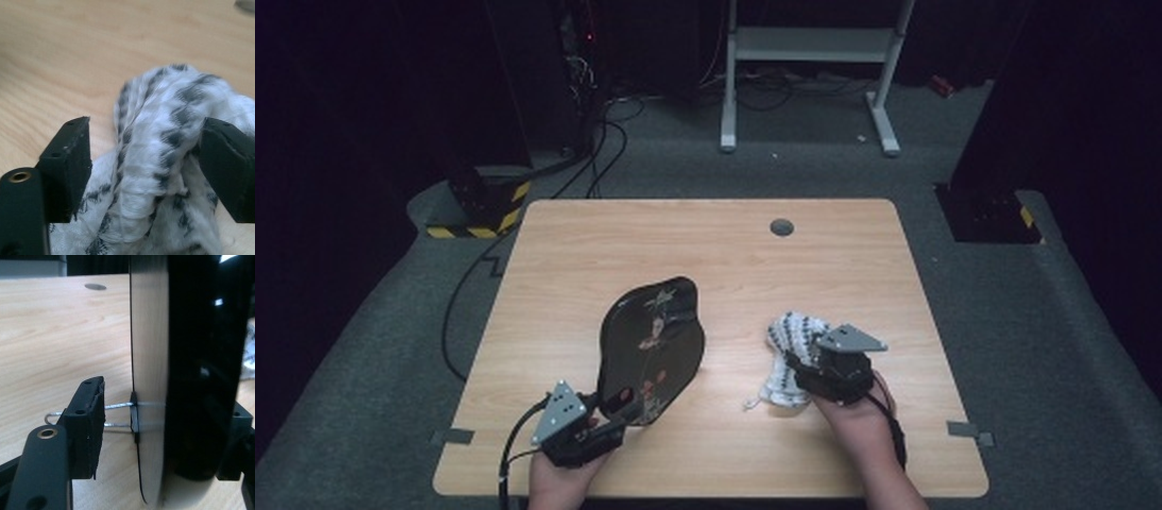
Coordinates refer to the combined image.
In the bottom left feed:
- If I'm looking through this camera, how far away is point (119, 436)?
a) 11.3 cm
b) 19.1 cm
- b
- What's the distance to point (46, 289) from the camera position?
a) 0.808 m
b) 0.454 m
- b
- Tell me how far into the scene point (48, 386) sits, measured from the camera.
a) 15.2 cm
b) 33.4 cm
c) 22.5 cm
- c
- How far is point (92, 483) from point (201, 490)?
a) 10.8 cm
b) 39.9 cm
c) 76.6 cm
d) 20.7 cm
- a
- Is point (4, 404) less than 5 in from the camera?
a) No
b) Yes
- a
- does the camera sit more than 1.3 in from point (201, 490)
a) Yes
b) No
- a
